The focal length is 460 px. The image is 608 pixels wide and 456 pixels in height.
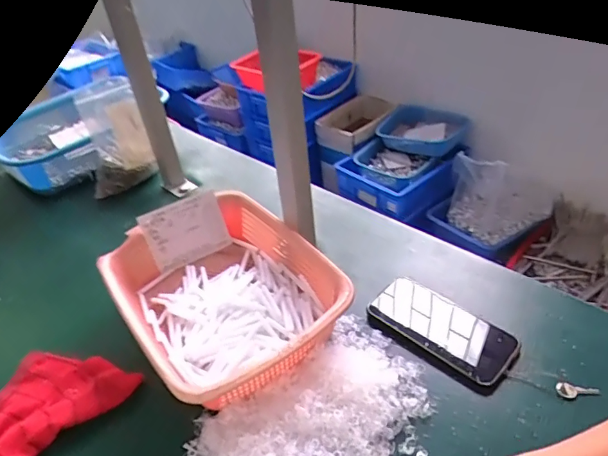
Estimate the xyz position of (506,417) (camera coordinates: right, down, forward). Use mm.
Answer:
(195, 183, 446)

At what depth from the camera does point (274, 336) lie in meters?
0.523

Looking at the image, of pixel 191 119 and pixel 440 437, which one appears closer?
pixel 440 437

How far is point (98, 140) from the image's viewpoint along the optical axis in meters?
0.755

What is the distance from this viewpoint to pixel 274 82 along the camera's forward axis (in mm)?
469

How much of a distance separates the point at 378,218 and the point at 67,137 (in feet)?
2.108

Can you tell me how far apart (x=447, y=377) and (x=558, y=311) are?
6.24 inches

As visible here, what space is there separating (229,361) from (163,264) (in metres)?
0.199

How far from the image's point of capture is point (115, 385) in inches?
19.56

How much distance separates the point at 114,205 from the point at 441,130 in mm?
1065

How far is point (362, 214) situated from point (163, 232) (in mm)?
283

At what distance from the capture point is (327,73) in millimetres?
1607

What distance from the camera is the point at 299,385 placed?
1.519 ft

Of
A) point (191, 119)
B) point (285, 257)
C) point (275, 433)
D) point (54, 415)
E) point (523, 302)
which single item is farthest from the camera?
point (191, 119)

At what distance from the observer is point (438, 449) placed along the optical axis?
0.430 metres

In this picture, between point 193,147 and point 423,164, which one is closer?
point 193,147

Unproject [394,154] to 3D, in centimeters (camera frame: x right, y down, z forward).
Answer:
(30.2, -24.6, 155.1)

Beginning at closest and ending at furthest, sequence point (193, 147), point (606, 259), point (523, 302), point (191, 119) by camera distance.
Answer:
point (523, 302) → point (193, 147) → point (606, 259) → point (191, 119)

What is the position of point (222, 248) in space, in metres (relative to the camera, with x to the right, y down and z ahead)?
(-0.118, 0.029, 0.667)

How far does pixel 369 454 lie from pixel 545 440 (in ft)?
0.541

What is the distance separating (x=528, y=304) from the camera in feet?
1.747

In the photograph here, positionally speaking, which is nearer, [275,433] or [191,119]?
[275,433]

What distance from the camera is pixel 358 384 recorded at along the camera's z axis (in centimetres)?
45.7
